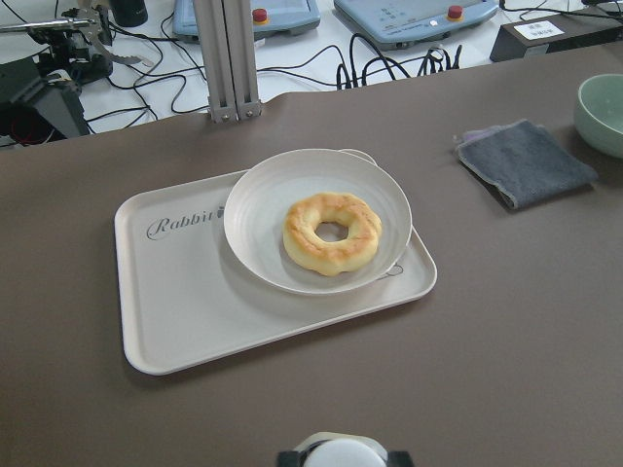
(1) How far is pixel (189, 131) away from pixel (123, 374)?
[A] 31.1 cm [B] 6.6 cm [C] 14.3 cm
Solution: [A] 31.1 cm
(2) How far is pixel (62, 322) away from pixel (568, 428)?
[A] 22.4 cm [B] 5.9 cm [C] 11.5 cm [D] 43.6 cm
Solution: [D] 43.6 cm
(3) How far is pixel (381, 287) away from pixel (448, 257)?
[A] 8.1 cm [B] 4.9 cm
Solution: [A] 8.1 cm
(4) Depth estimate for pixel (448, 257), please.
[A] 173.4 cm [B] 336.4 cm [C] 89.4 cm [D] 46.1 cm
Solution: [D] 46.1 cm
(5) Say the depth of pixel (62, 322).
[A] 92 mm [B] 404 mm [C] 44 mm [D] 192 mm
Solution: [B] 404 mm
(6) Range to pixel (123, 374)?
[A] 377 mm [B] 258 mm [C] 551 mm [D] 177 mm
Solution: [A] 377 mm
